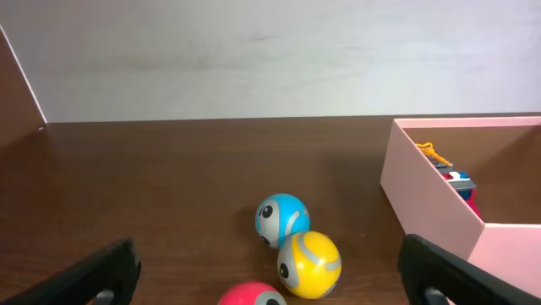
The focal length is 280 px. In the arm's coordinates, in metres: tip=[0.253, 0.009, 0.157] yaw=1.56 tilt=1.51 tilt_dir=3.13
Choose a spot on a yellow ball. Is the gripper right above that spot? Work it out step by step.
Yellow ball: at (308, 257)
Going straight down, the gripper lands: below the image
Gap right in the image ≈ 0.029 m
Gap up in the image ≈ 0.092 m
Image right, in the arm's axes = (cos(yaw), sin(yaw)) = (cos(1.56), sin(1.56)) = (0.011, 1.000)
Image up, in the arm's axes = (-sin(yaw), cos(yaw)) = (-1.000, 0.011)
Move = gap right × image right + gap up × image up = 0.029 × (0.011, 1.000) + 0.092 × (-1.000, 0.011) = (-0.092, 0.030) m
Goal = tip + move = (0.253, 0.009) + (-0.092, 0.030) = (0.161, 0.039) m
Length of the move = √((-0.092)² + 0.030²) = 0.097 m
Lined up (within 0.02 m)? 0.097 ≥ 0.02, so no
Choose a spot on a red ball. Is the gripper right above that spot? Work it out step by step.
Red ball: at (250, 292)
Going straight down, the gripper lands: below the image
Gap right in the image ≈ -0.018 m
Gap up in the image ≈ 0.059 m
Image right, in the arm's axes = (cos(yaw), sin(yaw)) = (cos(1.56), sin(1.56)) = (0.011, 1.000)
Image up, in the arm's axes = (-sin(yaw), cos(yaw)) = (-1.000, 0.011)
Move = gap right × image right + gap up × image up = -0.018 × (0.011, 1.000) + 0.059 × (-1.000, 0.011) = (-0.059, -0.017) m
Goal = tip + move = (0.253, 0.009) + (-0.059, -0.017) = (0.194, -0.008) m
Length of the move = √((-0.059)² + (-0.017)²) = 0.061 m
Lined up (within 0.02 m)? 0.061 ≥ 0.02, so no
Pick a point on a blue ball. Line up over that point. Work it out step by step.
Blue ball: at (282, 217)
Going straight down, the gripper lands: below the image
Gap right in the image ≈ 0.008 m
Gap up in the image ≈ 0.142 m
Image right, in the arm's axes = (cos(yaw), sin(yaw)) = (cos(1.56), sin(1.56)) = (0.011, 1.000)
Image up, in the arm's axes = (-sin(yaw), cos(yaw)) = (-1.000, 0.011)
Move = gap right × image right + gap up × image up = 0.008 × (0.011, 1.000) + 0.142 × (-1.000, 0.011) = (-0.142, 0.010) m
Goal = tip + move = (0.253, 0.009) + (-0.142, 0.010) = (0.111, 0.019) m
Length of the move = √((-0.142)² + 0.010²) = 0.142 m
Lined up before the move (within 0.02 m)? 0.142 ≥ 0.02, so no
